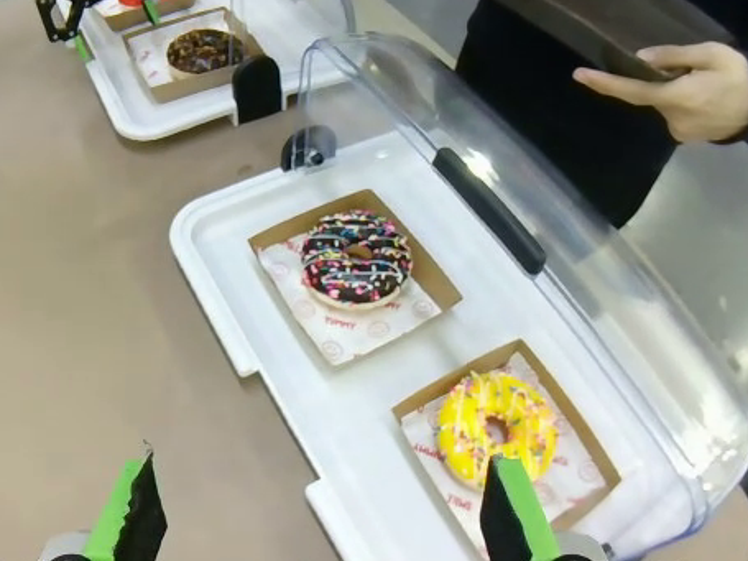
**Question:** Suppose a hand passes sideways just in front of the lens, blocking the yellow donut at column 494, row 400 earlier than the sprinkled chocolate donut at column 354, row 252. From which side, right or left, did it enter?
**Answer:** right

**Question:** In a swap of the yellow donut at column 494, row 400 and the sprinkled chocolate donut at column 354, row 252, is the yellow donut at column 494, row 400's trip across the image toward the right or left?
**Answer:** left

